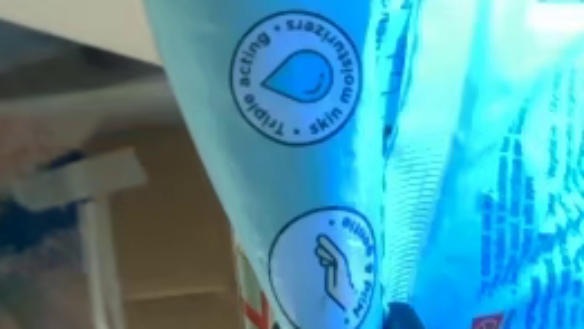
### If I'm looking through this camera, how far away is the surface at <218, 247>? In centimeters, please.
approximately 93.9 cm

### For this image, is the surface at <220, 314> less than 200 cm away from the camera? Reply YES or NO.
YES

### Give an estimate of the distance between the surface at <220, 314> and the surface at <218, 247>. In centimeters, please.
approximately 8.4 cm

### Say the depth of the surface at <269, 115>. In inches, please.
approximately 3.1 in

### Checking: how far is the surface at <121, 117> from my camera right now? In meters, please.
approximately 0.972 m

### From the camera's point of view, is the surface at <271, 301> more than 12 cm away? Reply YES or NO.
NO

